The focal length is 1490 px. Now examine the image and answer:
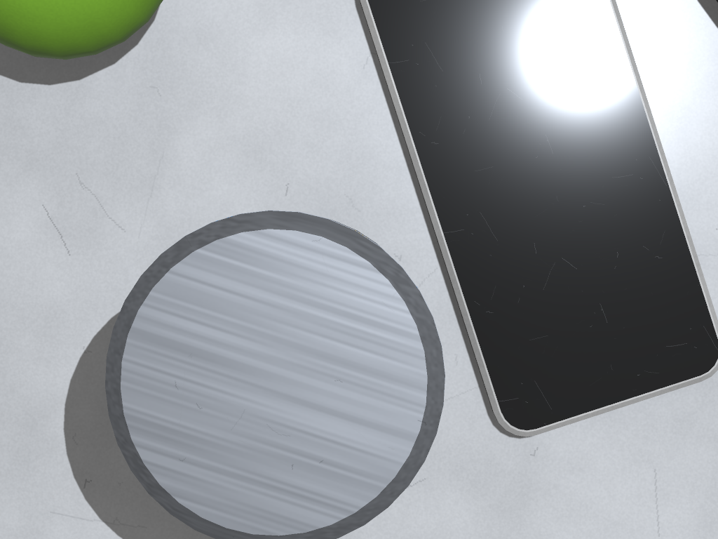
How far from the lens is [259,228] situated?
1.045 feet

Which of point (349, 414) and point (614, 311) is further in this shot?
point (614, 311)

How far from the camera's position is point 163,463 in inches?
12.58

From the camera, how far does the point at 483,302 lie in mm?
420

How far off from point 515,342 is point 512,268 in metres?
0.021

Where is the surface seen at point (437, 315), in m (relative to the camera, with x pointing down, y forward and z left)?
(0.013, 0.429, -0.023)

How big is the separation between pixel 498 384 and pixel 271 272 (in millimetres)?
122

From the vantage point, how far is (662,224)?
0.420m

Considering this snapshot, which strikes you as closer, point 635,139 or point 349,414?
point 349,414

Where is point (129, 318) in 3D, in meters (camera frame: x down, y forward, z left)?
(0.010, 0.320, 0.049)

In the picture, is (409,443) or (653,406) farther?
(653,406)

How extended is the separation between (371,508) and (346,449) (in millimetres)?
14

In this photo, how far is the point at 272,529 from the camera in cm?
32.0

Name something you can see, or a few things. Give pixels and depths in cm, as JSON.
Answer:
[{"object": "can", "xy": [275, 378], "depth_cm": 31.9}]

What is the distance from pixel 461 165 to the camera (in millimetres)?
419

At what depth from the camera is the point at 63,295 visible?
0.429 metres

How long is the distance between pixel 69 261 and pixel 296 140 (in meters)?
0.074

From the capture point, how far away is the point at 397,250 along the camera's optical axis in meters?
0.428
